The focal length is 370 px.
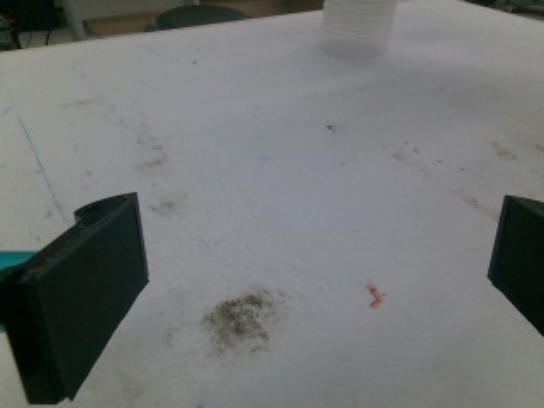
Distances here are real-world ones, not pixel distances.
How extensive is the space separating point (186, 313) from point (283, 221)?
0.212 ft

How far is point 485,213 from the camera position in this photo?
0.632ft

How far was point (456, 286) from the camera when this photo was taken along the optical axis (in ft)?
0.51

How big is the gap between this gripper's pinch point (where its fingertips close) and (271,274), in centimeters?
5.1

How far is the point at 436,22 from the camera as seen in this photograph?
19.41 inches

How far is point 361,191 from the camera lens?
202 millimetres

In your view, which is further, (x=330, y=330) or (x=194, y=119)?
(x=194, y=119)

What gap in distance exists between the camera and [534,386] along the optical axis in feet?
0.41

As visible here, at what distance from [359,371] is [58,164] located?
189 millimetres

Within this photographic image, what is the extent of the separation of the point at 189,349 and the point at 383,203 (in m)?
0.12

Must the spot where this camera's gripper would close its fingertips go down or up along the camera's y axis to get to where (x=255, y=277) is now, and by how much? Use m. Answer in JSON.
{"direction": "down", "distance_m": 0.023}

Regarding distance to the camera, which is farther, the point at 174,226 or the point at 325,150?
the point at 325,150

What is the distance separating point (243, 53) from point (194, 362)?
12.04 inches

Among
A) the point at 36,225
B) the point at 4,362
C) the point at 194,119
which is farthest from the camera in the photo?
the point at 194,119

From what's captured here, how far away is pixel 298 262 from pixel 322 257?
0.45 inches

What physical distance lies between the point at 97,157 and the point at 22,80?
0.442ft

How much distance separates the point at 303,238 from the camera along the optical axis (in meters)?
0.17

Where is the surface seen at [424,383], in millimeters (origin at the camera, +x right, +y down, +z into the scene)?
(52, 61, 124)

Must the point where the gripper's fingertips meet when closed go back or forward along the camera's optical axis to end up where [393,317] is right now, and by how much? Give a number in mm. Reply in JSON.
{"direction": "forward", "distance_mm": 30}

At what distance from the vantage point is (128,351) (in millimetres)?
128

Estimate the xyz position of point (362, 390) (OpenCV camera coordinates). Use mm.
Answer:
(30, 62, 121)

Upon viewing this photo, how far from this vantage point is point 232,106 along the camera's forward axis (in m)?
0.27

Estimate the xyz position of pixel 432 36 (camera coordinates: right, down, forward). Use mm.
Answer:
(196, -204, 440)

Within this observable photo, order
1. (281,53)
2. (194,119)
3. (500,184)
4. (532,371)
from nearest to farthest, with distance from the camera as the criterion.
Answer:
(532,371) < (500,184) < (194,119) < (281,53)

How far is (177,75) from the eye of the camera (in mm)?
310

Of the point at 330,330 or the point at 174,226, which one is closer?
the point at 330,330

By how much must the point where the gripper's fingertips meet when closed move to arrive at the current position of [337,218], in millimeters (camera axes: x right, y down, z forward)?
(20, 0, 71)
